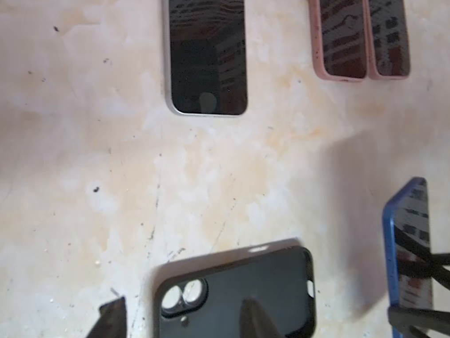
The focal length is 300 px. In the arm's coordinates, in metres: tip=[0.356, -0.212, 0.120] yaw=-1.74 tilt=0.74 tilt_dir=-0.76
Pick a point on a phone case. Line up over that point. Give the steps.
Phone case: pixel (196, 330)
Going straight down, the gripper lands at: (101, 255)
Gap right in the image ≈ 0.069 m
Gap up in the image ≈ -0.056 m
Image right, in the arm's axes = (cos(yaw), sin(yaw)) = (cos(-1.74), sin(-1.74)) = (-0.168, -0.986)
Image up, in the arm's axes = (-sin(yaw), cos(yaw)) = (0.986, -0.168)
Move = gap right · image right + gap up · image up = 0.069 · (-0.168, -0.986) + (-0.056) · (0.986, -0.168) = (-0.067, -0.059) m
Goal = tip + move = (0.356, -0.212) + (-0.067, -0.059) = (0.289, -0.271) m
Length of the move = √((-0.067)² + (-0.059)²) = 0.089 m
Lined up to begin with (within 0.02 m)? 0.089 ≥ 0.02, so no
